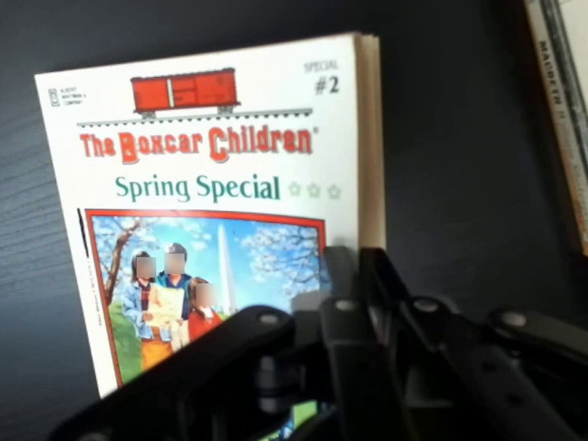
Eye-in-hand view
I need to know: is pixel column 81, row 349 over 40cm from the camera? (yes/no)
no
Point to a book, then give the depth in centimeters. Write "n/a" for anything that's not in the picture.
column 215, row 171, 17.6cm
